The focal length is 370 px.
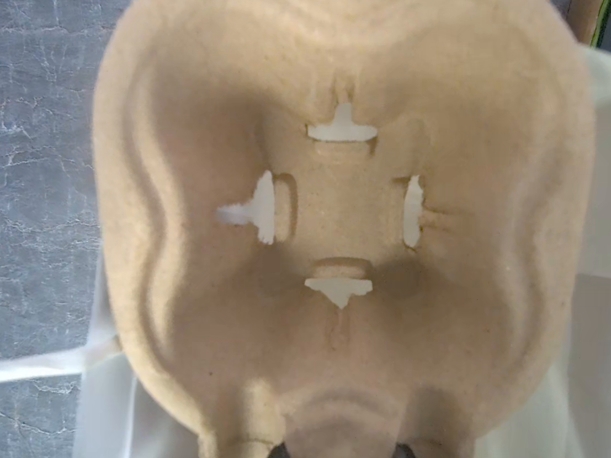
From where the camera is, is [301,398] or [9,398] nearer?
[301,398]

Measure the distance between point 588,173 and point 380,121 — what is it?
5.4 centimetres

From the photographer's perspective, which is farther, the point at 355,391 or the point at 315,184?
the point at 315,184

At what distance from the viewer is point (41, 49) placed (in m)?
0.40

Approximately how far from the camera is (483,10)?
2.87 inches

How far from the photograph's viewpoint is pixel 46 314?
387 mm

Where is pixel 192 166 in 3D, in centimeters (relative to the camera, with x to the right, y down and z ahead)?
(-2.7, -1.4, 9.4)

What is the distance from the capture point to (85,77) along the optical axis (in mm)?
391

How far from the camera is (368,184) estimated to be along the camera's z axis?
116 mm

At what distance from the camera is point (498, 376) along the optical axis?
83mm

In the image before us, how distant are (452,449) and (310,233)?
0.07 meters

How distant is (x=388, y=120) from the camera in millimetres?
108

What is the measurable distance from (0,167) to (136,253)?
413mm

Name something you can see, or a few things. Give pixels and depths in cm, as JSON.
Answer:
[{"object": "brown pulp cup carrier", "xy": [342, 223], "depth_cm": 11.8}]

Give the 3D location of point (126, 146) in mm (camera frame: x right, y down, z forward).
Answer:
(-37, -16, 83)

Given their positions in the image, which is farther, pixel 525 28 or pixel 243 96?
pixel 243 96

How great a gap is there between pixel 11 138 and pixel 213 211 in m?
0.41

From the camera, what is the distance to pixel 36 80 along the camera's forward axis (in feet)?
1.31
